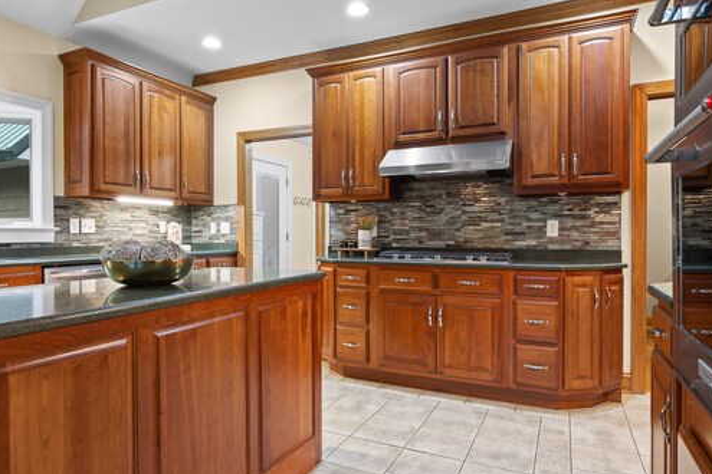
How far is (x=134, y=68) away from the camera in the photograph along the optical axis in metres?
3.95

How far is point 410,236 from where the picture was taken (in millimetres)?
3994

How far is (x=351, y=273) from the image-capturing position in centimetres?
356

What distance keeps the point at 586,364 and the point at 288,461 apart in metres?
2.01

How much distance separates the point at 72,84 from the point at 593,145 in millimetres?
3951

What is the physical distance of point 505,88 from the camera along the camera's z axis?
10.9ft

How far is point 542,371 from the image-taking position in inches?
119

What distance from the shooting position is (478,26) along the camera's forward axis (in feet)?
12.0

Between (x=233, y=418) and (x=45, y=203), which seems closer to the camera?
(x=233, y=418)

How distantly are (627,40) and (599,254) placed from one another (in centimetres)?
142

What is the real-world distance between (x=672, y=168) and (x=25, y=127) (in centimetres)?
423

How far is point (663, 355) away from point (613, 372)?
1.79 m

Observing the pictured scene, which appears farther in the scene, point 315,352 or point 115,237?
point 115,237

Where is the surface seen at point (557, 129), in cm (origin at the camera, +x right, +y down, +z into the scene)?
(136, -72, 321)

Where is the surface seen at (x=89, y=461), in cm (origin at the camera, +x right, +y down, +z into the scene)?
(-68, 57, 116)

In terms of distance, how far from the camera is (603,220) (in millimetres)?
3398

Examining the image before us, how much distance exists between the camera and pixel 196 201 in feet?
15.4

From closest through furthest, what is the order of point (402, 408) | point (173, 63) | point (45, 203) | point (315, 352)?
point (315, 352) < point (402, 408) < point (45, 203) < point (173, 63)

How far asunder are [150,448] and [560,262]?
3.00 meters

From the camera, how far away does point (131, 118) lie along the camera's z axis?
397 centimetres

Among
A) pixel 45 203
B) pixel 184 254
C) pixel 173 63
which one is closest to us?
pixel 184 254

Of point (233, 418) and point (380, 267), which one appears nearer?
point (233, 418)

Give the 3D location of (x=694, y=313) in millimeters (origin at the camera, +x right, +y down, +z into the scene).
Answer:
(798, 182, 1136)
